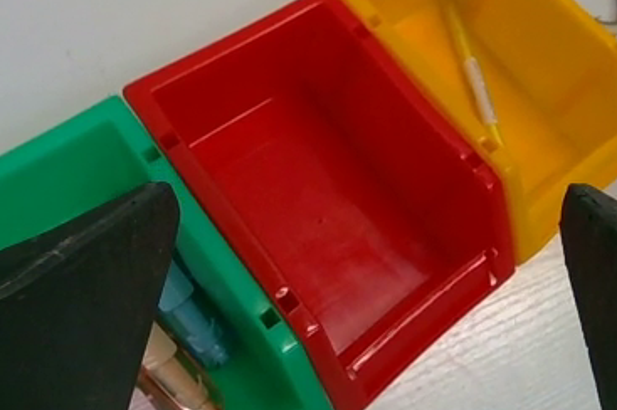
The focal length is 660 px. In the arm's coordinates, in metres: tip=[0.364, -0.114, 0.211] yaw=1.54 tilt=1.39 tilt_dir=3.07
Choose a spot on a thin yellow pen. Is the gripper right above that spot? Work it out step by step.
Thin yellow pen: at (456, 27)
Where the gripper would land: (305, 322)
Offset right in the picture ≈ 0.095 m
Offset up in the picture ≈ 0.211 m
Picture right, in the arm's axes = (cos(yaw), sin(yaw)) = (cos(1.54), sin(1.54)) = (0.031, 1.000)
Picture up, in the arm's axes = (-sin(yaw), cos(yaw)) = (-1.000, 0.031)
Move = offset right × picture right + offset up × picture up = 0.095 × (0.031, 1.000) + 0.211 × (-1.000, 0.031) = (-0.208, 0.102) m
New position = tip + move = (0.364, -0.114) + (-0.208, 0.102) = (0.156, -0.012) m
Length of the move = √((-0.208)² + 0.102²) = 0.232 m
Lined up (within 0.02 m)? 0.232 ≥ 0.02, so no
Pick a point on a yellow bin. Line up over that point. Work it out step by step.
Yellow bin: at (564, 81)
Where the gripper would land: (305, 322)
Offset right in the picture ≈ 0.152 m
Offset up in the picture ≈ 0.160 m
Picture right, in the arm's axes = (cos(yaw), sin(yaw)) = (cos(1.54), sin(1.54)) = (0.031, 1.000)
Picture up, in the arm's axes = (-sin(yaw), cos(yaw)) = (-1.000, 0.031)
Move = offset right × picture right + offset up × picture up = 0.152 × (0.031, 1.000) + 0.160 × (-1.000, 0.031) = (-0.155, 0.157) m
New position = tip + move = (0.364, -0.114) + (-0.155, 0.157) = (0.209, 0.043) m
Length of the move = √((-0.155)² + 0.157²) = 0.221 m
Lined up before the move (within 0.02 m)? 0.221 ≥ 0.02, so no
